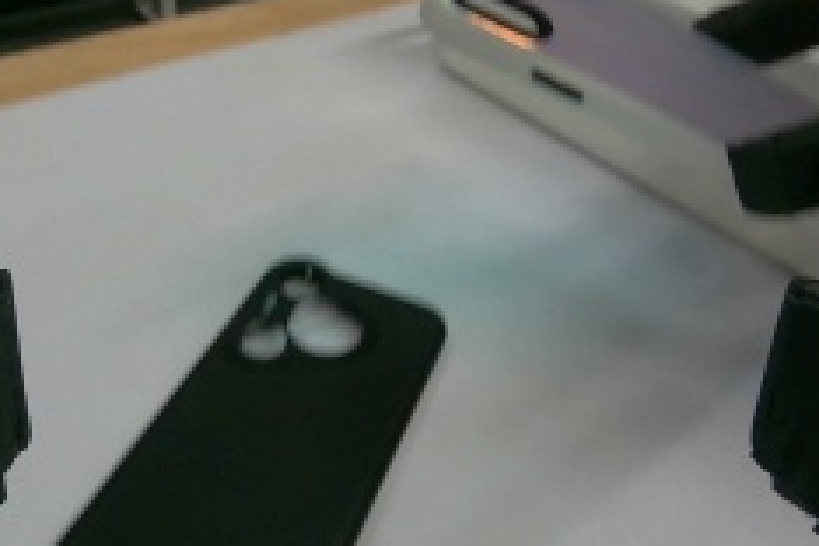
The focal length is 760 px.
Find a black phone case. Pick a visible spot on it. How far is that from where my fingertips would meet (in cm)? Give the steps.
Where the fingertips would meet: pixel (387, 321), depth ≈ 11.2 cm
Black phone case: pixel (253, 470), depth ≈ 23.9 cm
Ahead = object depth − fingertip depth = 23.9 − 11.2 = 12.7 cm
Right of the fingertips ≈ -3.0 cm
Down from the fingertips ≈ 5.5 cm
Total distance = √(ahead² + right² + down²) = √(12.7² + (-3.0)² + 5.5²) = 14.2 cm
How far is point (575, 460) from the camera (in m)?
0.263
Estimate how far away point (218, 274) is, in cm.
32.1
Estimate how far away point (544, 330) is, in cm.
31.1
